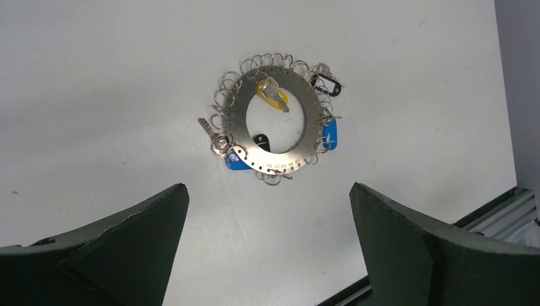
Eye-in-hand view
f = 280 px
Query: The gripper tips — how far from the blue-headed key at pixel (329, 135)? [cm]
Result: I'd put it at 26.2 centimeters.
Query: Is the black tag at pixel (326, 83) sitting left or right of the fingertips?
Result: Right.
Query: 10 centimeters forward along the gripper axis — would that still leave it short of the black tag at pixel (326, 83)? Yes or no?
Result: Yes.
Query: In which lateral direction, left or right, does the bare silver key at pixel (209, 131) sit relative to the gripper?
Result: Left.
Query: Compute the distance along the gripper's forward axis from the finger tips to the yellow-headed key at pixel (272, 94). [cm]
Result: Something like 20.5 centimeters.
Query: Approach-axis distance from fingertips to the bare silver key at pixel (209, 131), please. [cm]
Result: Roughly 15.1 centimeters ahead of the tips.
